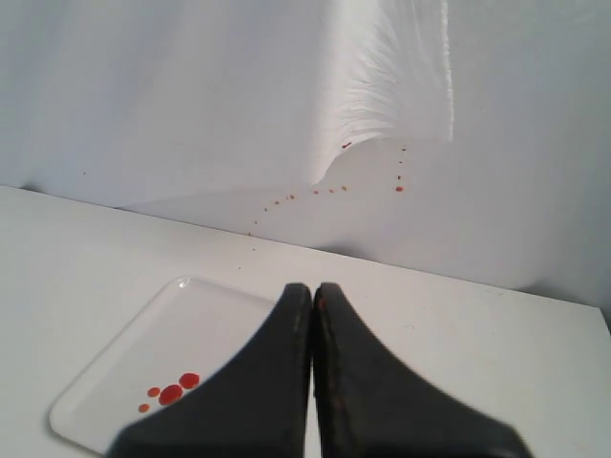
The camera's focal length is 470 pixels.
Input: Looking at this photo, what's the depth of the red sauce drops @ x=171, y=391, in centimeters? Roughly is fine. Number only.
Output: 53
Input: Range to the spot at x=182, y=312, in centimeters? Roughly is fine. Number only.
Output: 64
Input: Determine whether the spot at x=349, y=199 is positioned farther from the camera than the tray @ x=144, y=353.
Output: Yep.
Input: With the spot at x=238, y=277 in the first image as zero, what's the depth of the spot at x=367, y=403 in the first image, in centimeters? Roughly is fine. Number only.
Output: -65
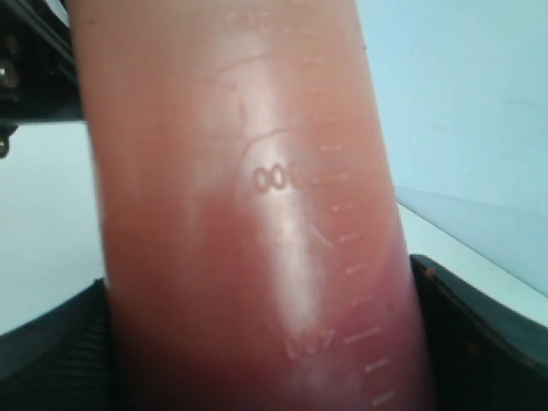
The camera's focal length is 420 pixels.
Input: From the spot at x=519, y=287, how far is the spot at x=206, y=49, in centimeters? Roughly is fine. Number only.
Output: 39
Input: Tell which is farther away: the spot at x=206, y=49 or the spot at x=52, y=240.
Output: spot at x=52, y=240
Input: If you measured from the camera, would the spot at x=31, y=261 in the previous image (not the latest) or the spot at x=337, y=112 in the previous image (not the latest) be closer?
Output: spot at x=337, y=112 in the previous image (not the latest)
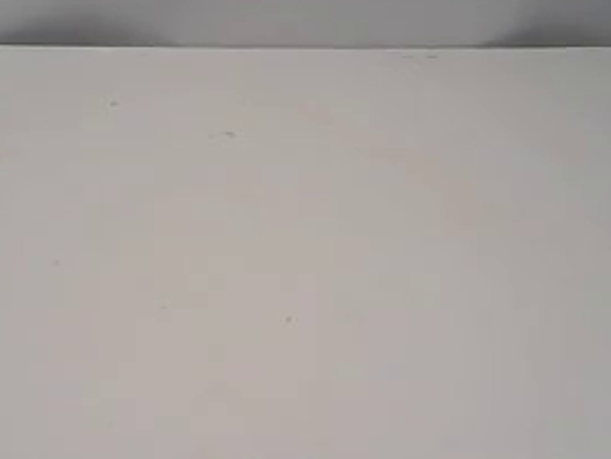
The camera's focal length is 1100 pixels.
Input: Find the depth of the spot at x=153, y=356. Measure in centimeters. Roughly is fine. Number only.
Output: 43
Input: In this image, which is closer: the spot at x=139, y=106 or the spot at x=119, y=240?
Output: spot at x=119, y=240
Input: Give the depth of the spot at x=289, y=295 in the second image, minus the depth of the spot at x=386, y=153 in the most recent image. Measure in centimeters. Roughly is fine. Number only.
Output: -52
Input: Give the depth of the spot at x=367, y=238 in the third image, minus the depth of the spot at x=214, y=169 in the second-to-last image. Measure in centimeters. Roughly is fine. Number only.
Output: 44
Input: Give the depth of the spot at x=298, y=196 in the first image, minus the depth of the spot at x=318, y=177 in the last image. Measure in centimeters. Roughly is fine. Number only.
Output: 17
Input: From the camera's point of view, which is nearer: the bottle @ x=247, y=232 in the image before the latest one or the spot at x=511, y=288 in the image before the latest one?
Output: bottle @ x=247, y=232 in the image before the latest one
